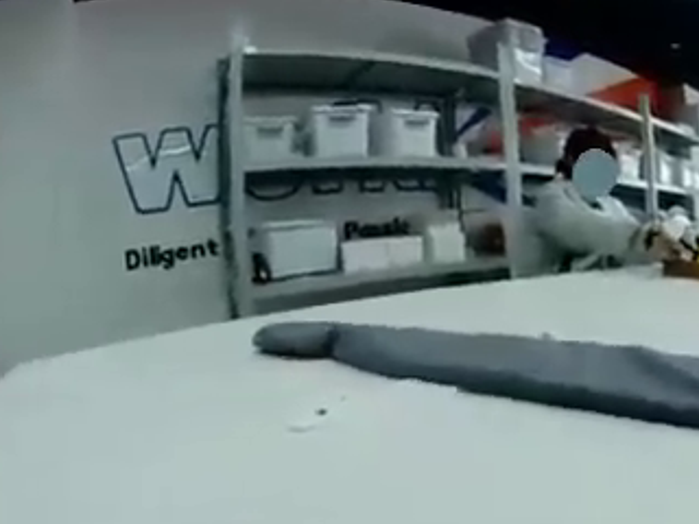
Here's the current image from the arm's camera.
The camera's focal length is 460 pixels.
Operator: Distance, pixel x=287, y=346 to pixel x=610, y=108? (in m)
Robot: 3.25 meters.
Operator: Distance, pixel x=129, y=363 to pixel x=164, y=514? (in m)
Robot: 0.48 meters.
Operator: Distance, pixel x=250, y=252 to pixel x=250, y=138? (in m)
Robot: 0.60 meters.
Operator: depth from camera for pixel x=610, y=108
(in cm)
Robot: 287 centimeters.
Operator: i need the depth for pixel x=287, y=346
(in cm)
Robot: 58 centimeters.
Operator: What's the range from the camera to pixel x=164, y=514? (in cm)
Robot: 23 centimeters.
